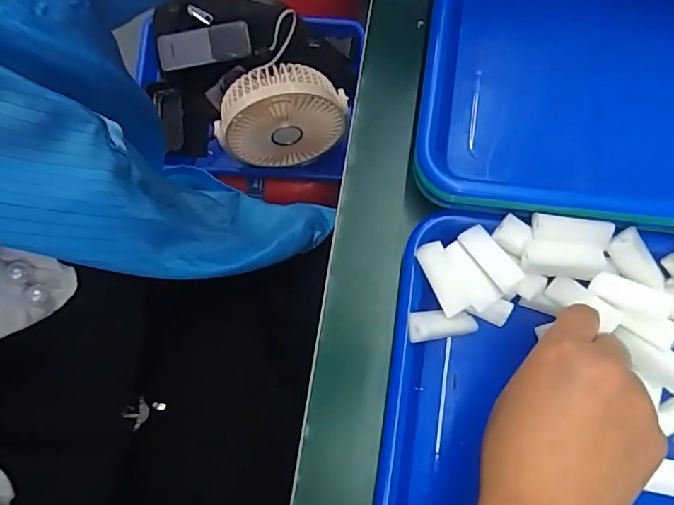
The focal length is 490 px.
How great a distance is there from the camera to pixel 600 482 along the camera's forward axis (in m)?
0.198

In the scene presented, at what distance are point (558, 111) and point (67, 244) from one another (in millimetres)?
407

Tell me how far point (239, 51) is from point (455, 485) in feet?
2.057

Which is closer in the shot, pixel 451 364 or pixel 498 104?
pixel 451 364

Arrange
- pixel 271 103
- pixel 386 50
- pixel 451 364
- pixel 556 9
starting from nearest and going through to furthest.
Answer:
pixel 451 364, pixel 556 9, pixel 386 50, pixel 271 103

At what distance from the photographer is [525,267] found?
291 millimetres

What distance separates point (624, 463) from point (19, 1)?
1.053 ft

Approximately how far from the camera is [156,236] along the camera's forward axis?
27.3 centimetres

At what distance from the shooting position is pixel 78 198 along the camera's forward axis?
226mm

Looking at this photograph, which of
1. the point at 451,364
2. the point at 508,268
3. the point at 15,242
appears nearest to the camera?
the point at 15,242

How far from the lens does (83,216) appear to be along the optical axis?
22.7 centimetres

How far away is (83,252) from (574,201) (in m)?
0.263

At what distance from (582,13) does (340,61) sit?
1.328 feet

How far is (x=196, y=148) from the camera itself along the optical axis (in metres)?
0.723

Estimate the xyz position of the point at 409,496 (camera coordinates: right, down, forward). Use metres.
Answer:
(0.046, 0.155, 0.309)

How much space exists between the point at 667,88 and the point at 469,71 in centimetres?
16.6

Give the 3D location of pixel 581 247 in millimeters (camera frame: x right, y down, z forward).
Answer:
(147, -3, 287)

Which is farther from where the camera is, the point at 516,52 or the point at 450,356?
the point at 516,52

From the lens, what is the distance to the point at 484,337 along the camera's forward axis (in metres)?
0.322

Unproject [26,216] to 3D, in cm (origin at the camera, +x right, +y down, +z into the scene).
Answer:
(-12.4, -1.4, 20.8)

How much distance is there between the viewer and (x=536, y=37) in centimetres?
41.4

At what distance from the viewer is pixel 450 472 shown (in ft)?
1.013

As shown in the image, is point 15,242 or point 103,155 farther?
point 103,155
